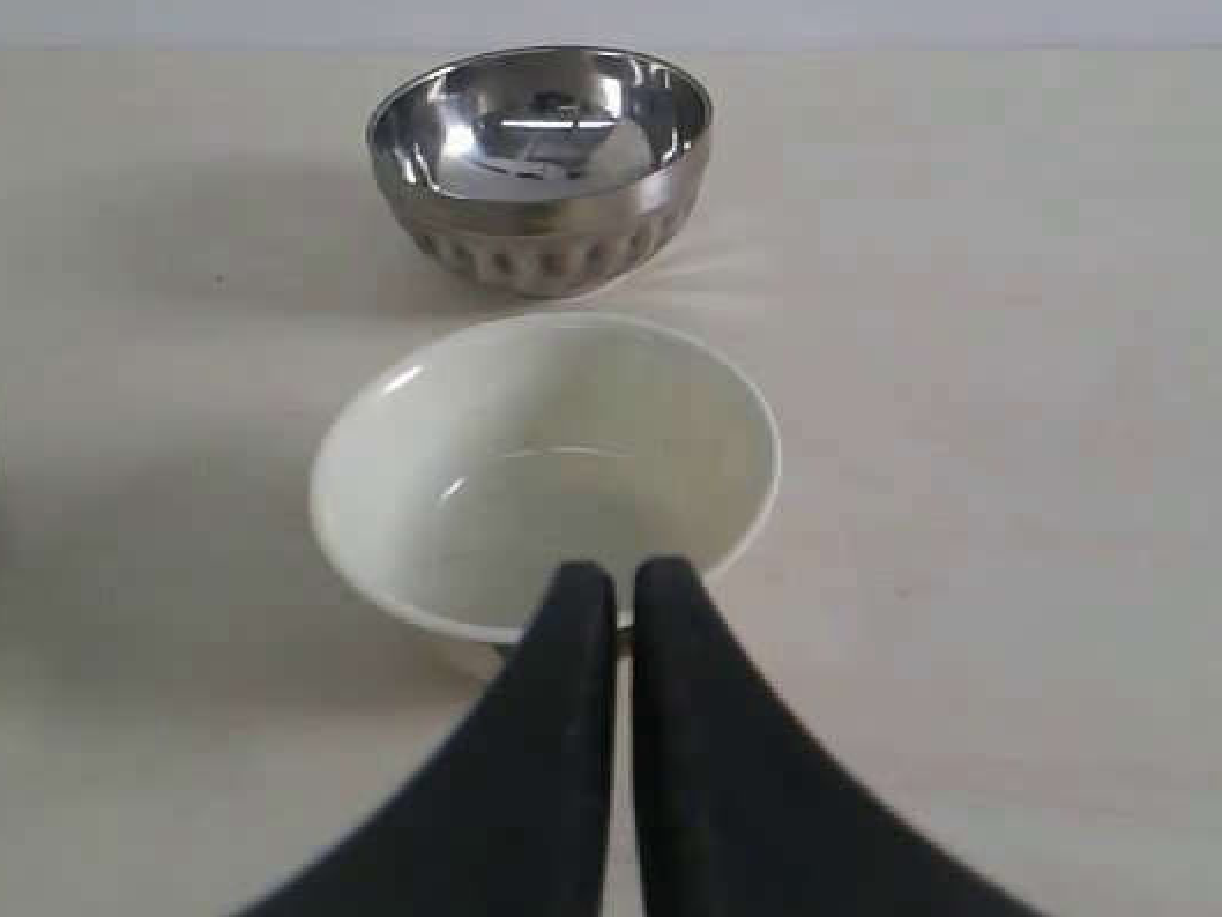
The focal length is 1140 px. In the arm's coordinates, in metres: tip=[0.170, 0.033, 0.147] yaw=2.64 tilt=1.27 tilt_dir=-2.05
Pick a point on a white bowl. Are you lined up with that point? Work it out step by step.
White bowl: pixel (546, 467)
Spot straight below the gripper: below the picture
Error right in the picture ~ -0.035 m
Error up in the picture ~ 0.197 m
Picture right, in the arm's axes = (cos(yaw), sin(yaw)) = (cos(2.64), sin(2.64)) = (-0.877, 0.481)
Picture up, in the arm's axes = (-sin(yaw), cos(yaw)) = (-0.481, -0.877)
Move = error right * picture right + error up * picture up = -0.035 * (-0.877, 0.481) + 0.197 * (-0.481, -0.877) = (-0.064, -0.190) m
Target = tip + move = (0.170, 0.033) + (-0.064, -0.190) = (0.106, -0.157) m
Length of the move = sqrt((-0.064)**2 + (-0.190)**2) = 0.200 m
Lined up (within 0.02 m)? 0.200 >= 0.02, so no
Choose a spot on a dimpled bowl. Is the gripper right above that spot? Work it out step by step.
Dimpled bowl: pixel (539, 167)
Spot straight below the gripper: below the picture
Error right in the picture ~ -0.046 m
Error up in the picture ~ 0.361 m
Picture right, in the arm's axes = (cos(yaw), sin(yaw)) = (cos(2.64), sin(2.64)) = (-0.877, 0.481)
Picture up, in the arm's axes = (-sin(yaw), cos(yaw)) = (-0.481, -0.877)
Move = error right * picture right + error up * picture up = -0.046 * (-0.877, 0.481) + 0.361 * (-0.481, -0.877) = (-0.133, -0.339) m
Target = tip + move = (0.170, 0.033) + (-0.133, -0.339) = (0.037, -0.306) m
Length of the move = sqrt((-0.133)**2 + (-0.339)**2) = 0.364 m
Lined up (within 0.02 m)? 0.364 >= 0.02, so no
